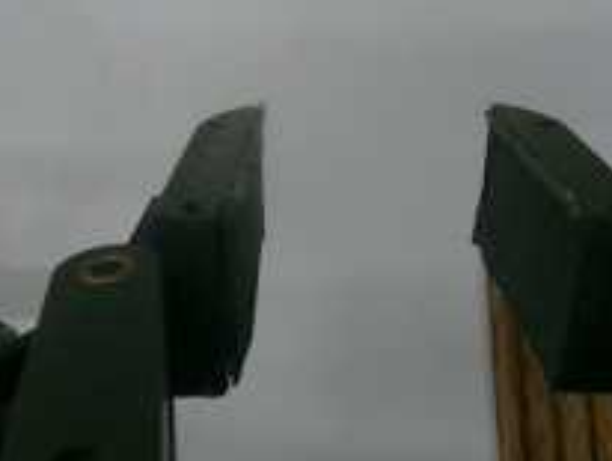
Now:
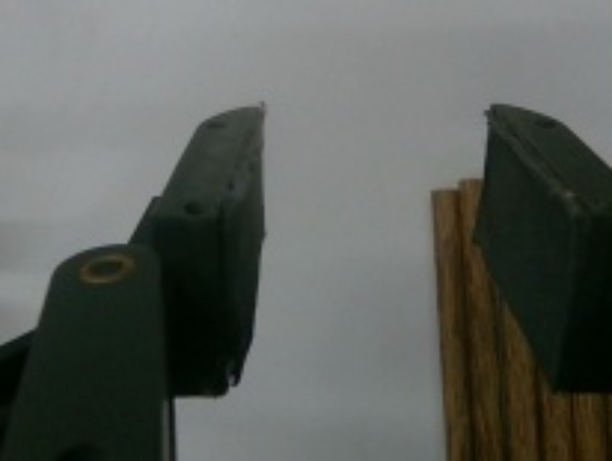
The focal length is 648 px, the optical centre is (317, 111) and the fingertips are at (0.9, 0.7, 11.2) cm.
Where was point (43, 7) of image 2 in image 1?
[92, 51]
